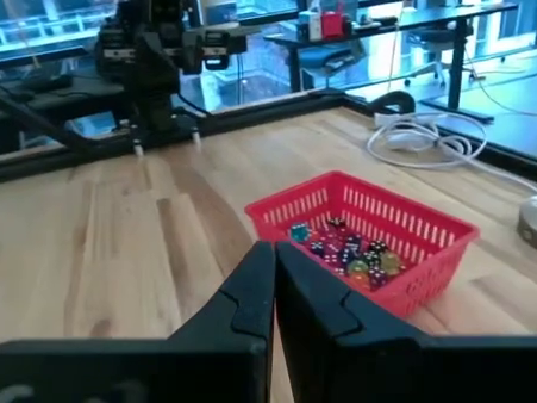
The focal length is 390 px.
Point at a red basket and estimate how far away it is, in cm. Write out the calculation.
Location: (425, 235)
Edges: (289, 188), (450, 279)
Span in pixels = sqrt((450 - 289)^2 + (279 - 188)^2) = 185 px
Physical span: about 15.4 cm
Depth = focal length * physical span / span in pixels = 390 * 15.4 / 185 = 32.5 cm
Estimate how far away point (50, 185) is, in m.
0.619
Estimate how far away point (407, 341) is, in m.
0.038
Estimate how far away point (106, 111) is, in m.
1.029
